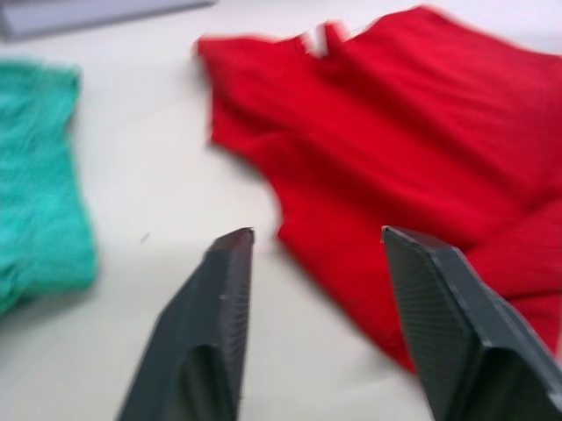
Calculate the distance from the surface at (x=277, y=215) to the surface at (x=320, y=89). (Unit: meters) 0.141
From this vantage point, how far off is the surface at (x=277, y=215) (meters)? 0.193
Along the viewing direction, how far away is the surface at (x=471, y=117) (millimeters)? 259
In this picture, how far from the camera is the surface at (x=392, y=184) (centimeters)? 20.0
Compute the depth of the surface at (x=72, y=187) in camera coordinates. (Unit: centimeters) 19.4
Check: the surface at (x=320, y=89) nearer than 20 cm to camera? No.
